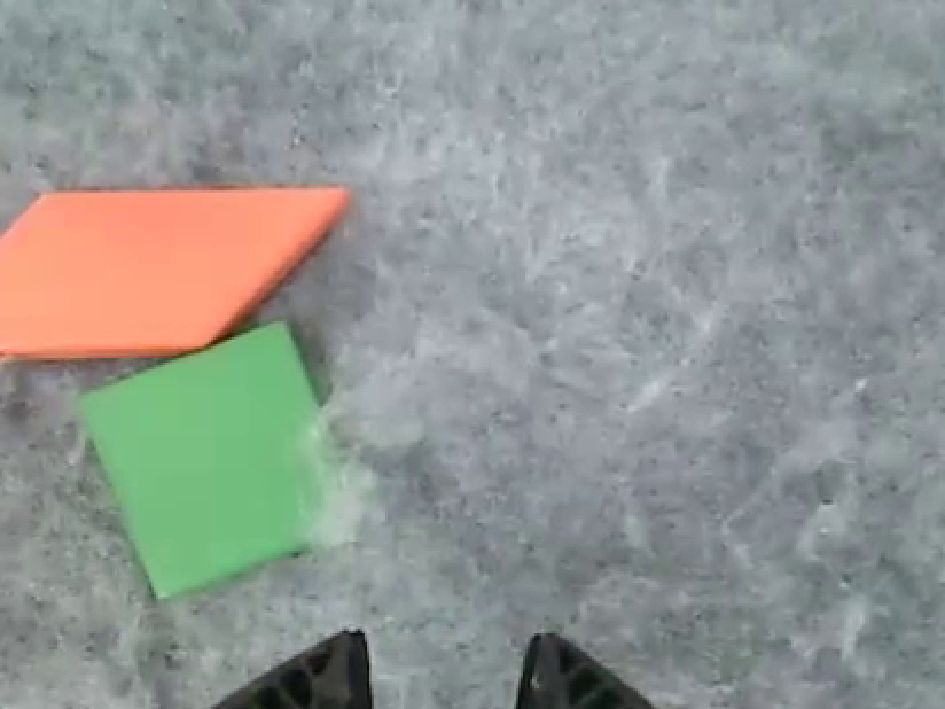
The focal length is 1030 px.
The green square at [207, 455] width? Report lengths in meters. roughly 0.032 m
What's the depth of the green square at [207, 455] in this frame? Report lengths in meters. I'd say 0.164 m.
